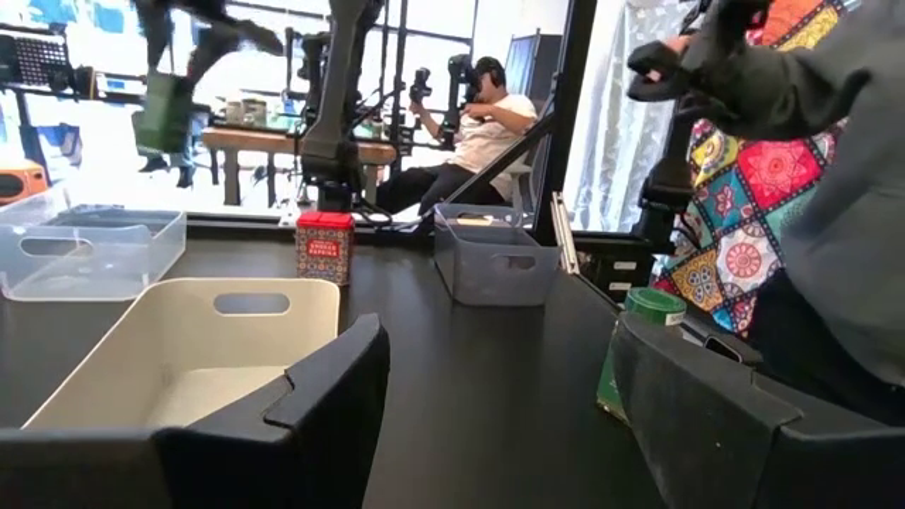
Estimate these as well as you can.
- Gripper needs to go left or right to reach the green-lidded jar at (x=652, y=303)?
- right
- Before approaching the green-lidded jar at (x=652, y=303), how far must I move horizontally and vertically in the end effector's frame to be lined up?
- right by 14.3 centimetres, down by 10.0 centimetres
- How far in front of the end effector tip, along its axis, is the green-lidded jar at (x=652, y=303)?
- 23.0 centimetres
